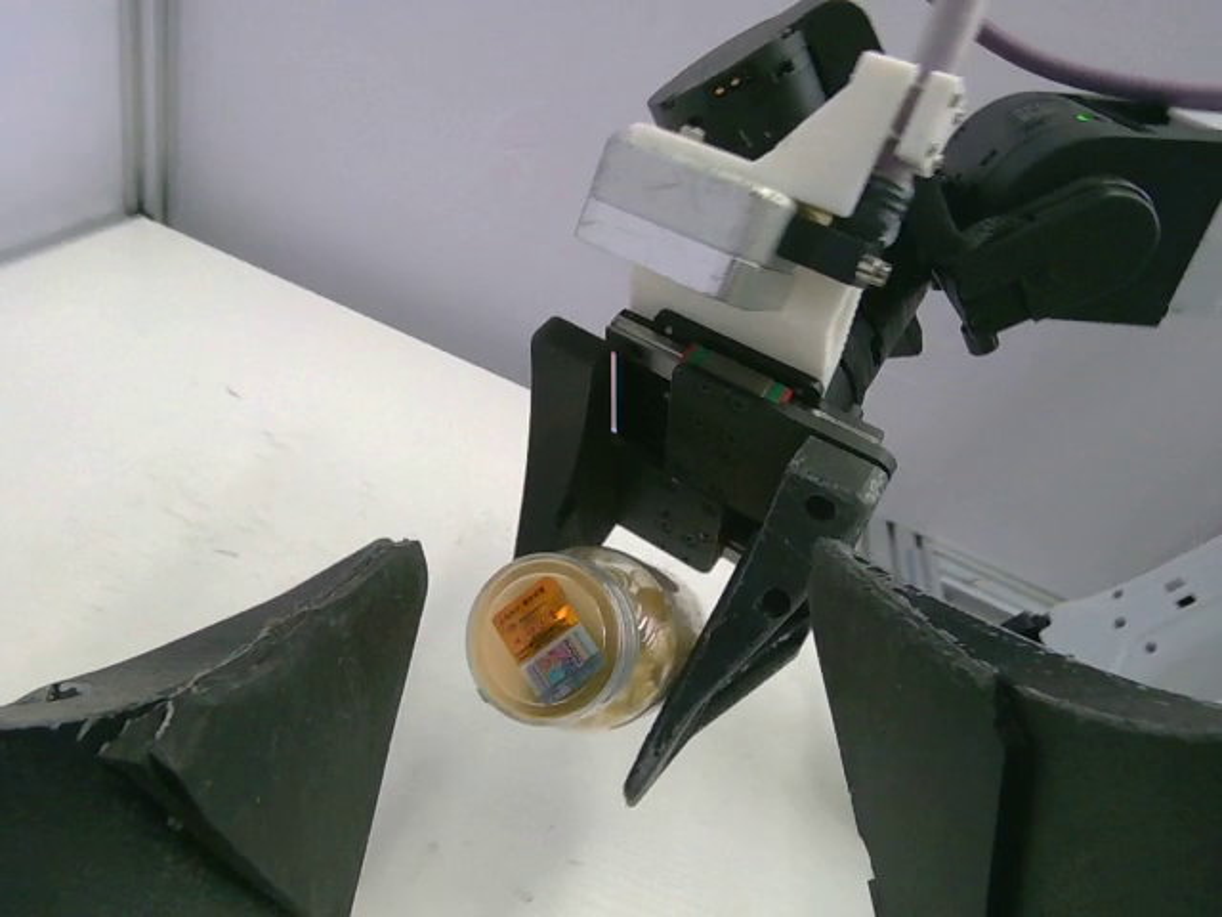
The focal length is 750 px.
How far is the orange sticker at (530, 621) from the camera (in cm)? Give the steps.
Physical span: about 1.8 cm
Endpoints: (503, 641), (565, 597)
Span in the image = sqrt((565 - 503)^2 + (641 - 597)^2) = 76 px
Distance = focal length * physical span / span in the image = 750 * 1.8 / 76 = 17.8 cm
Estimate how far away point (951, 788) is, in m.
0.085
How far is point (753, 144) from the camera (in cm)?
22.4
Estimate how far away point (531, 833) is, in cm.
37.1
